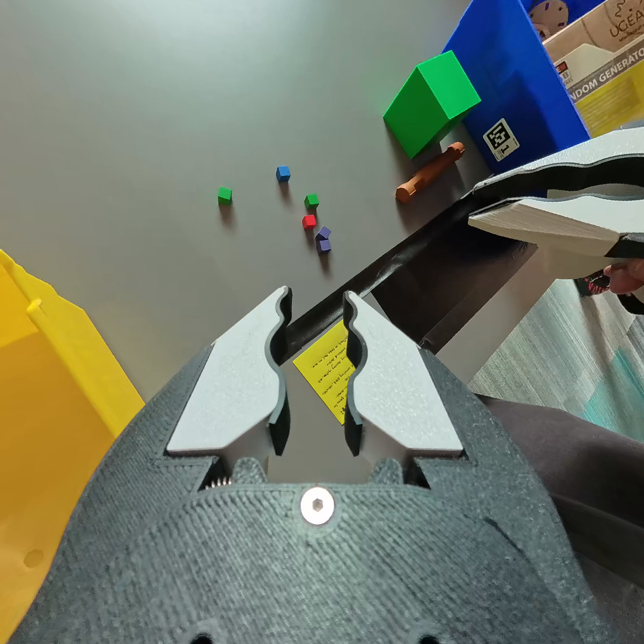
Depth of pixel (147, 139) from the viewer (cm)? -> ~22.9 cm
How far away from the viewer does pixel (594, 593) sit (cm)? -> ~16.8 cm
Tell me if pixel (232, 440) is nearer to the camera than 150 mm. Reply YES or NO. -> YES
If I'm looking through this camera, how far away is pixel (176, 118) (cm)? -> ~23.9 cm
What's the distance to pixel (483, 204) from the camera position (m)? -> ~0.356 m
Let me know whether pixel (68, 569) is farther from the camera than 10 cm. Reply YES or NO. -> NO
